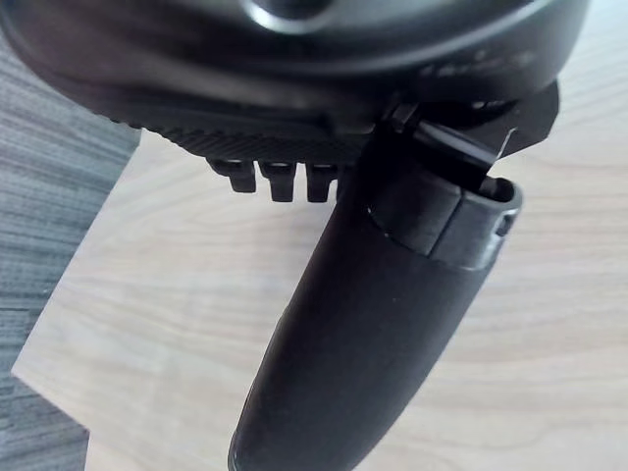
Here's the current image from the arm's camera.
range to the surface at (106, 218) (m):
0.588
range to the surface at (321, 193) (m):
0.136
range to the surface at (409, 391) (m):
0.062
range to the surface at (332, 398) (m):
0.067
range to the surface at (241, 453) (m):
0.082
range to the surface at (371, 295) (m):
0.058
